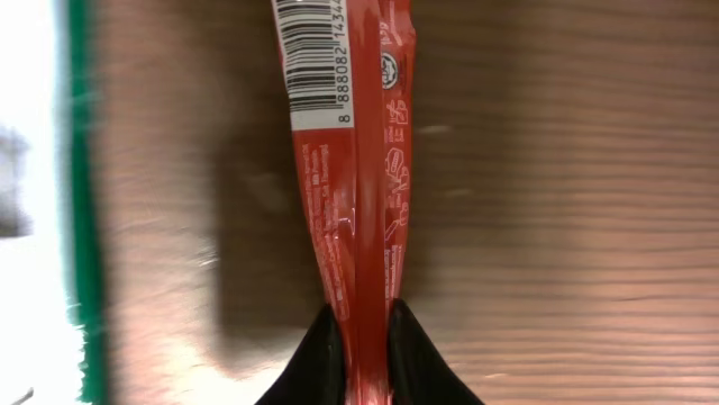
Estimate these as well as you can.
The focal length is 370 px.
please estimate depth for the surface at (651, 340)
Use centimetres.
about 11.5 cm
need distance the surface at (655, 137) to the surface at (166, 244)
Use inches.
about 5.3 in
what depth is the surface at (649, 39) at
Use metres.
about 0.096 m
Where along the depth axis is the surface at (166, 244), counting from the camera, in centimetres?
about 9.1 cm
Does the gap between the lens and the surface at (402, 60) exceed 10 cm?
no
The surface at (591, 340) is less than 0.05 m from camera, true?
no
